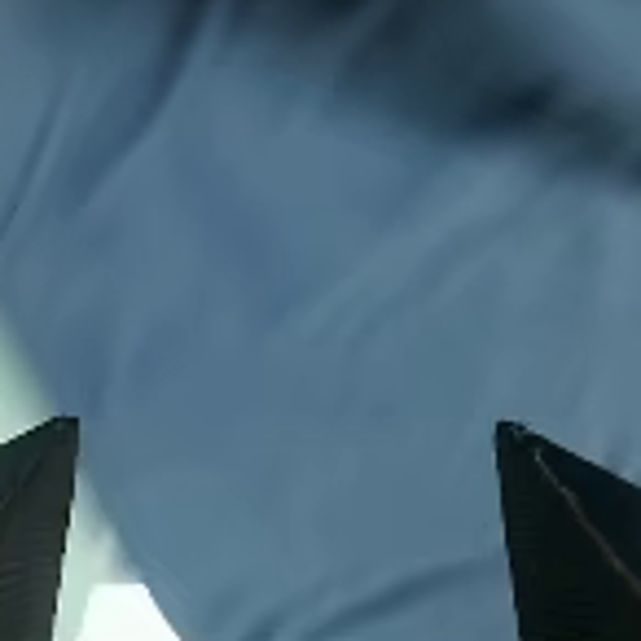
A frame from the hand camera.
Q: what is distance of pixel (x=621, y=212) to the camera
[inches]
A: 14.8 inches
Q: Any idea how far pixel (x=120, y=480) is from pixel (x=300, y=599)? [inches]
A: 3.3 inches
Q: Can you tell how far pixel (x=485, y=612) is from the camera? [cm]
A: 39.9 centimeters
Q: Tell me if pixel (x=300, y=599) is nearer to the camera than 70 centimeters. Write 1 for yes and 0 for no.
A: 1
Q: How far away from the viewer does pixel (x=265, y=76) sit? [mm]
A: 291 millimeters
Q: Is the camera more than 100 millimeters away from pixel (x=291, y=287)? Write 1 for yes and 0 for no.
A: 1
